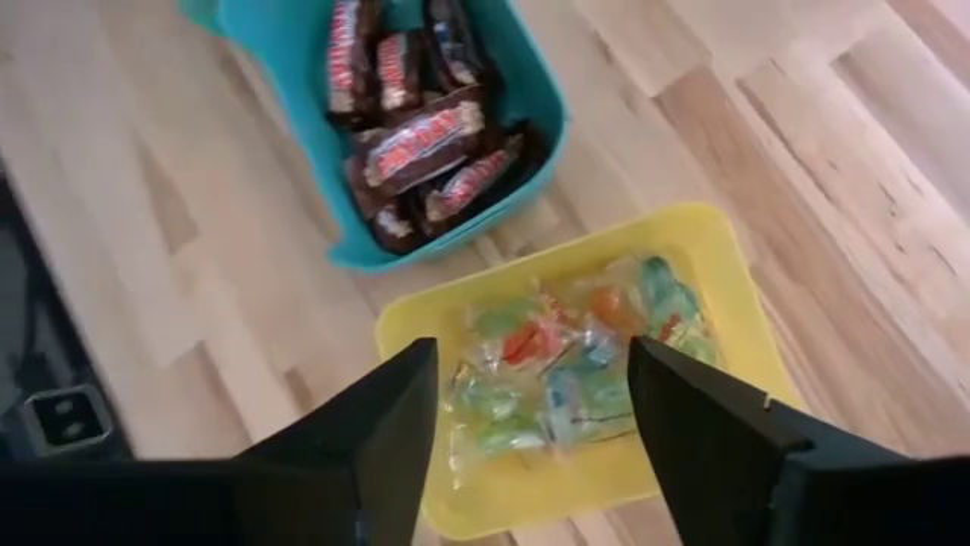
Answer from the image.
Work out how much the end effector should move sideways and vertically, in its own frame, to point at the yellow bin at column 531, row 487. 1.0 centimetres to the right and 15.4 centimetres down
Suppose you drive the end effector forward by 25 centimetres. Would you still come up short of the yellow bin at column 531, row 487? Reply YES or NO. NO
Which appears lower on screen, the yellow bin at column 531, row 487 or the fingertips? the yellow bin at column 531, row 487
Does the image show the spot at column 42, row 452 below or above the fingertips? below
